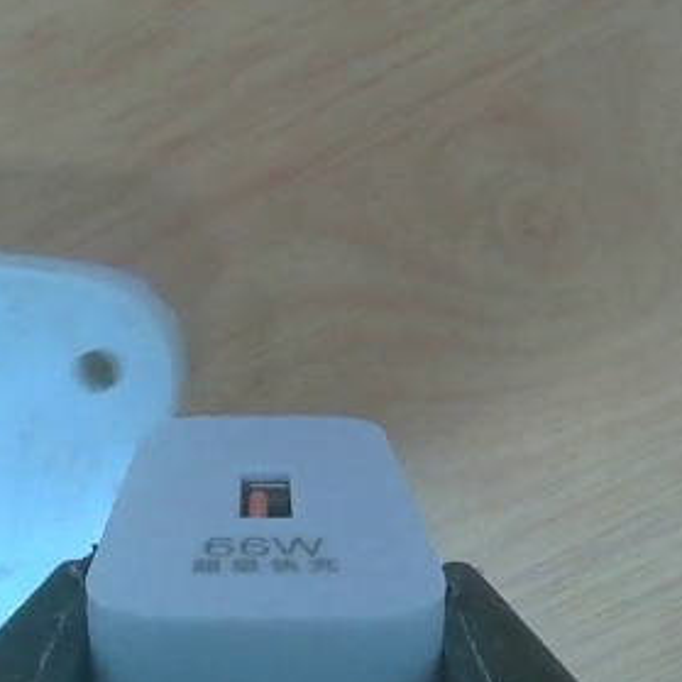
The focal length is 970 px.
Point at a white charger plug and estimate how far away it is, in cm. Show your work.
Position in the image: (265, 570)
Edge pixels: (91, 644), (441, 644)
Span in pixels = 441 − 91 = 350 px
Physical span ≈ 2.7 cm
Distance = focal length × physical span / span in pixels = 970 × 2.7 / 350 = 7.5 cm
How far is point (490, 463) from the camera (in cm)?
14.4
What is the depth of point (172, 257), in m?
0.14
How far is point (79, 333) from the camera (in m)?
0.13
